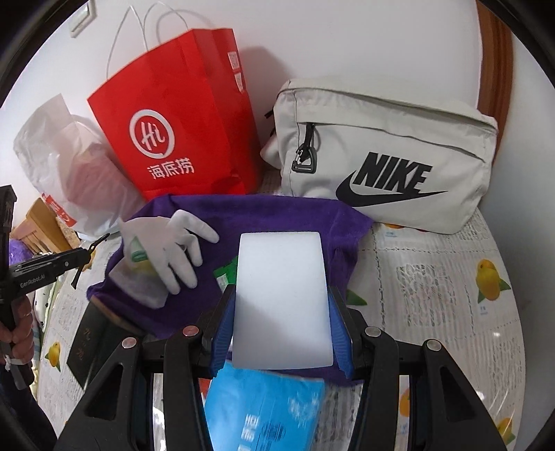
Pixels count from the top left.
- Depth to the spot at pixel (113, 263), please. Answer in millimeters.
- Close to 259 millimeters.
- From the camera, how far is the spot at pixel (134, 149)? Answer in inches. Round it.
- It's 10 inches away.
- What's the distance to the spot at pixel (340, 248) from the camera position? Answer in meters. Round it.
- Roughly 0.22 meters from the viewpoint.
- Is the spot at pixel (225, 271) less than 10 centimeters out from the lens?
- Nope
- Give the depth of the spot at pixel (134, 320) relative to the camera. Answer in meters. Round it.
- Approximately 0.19 meters.
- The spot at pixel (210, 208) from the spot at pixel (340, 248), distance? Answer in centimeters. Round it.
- Somewhere around 21 centimeters.
